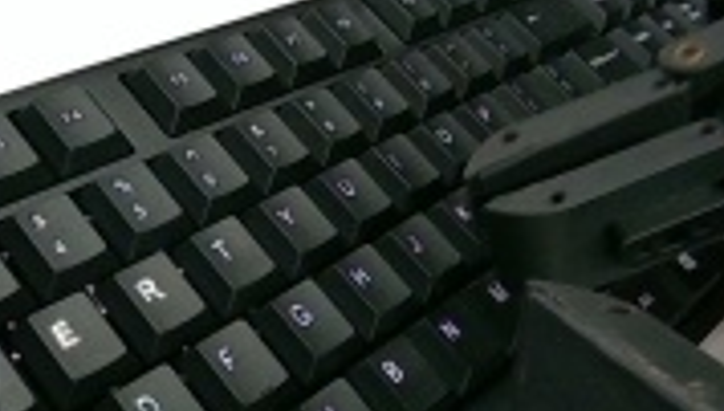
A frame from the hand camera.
the spot at pixel (477, 205) depth:
187mm
more distant: the spot at pixel (547, 34) or the spot at pixel (209, 164):
the spot at pixel (547, 34)
est. distance the spot at pixel (644, 160) to the spot at pixel (209, 164):
81mm
the spot at pixel (115, 217) z distance from camera:
162mm
the spot at pixel (404, 18) to the spot at pixel (115, 217) dist:
117mm
